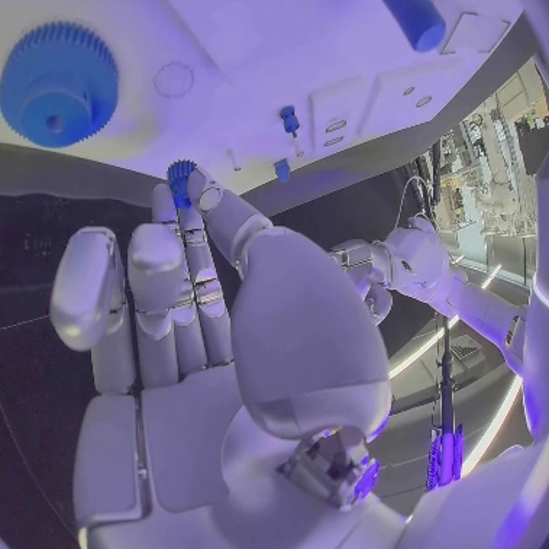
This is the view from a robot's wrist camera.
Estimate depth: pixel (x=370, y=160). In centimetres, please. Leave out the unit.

38.7

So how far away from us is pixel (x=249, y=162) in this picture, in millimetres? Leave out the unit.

225

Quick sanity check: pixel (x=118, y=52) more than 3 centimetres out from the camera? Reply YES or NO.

YES

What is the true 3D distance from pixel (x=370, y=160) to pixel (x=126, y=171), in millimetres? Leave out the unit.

455

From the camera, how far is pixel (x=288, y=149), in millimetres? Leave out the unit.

227

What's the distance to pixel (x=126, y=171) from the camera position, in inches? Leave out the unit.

5.2

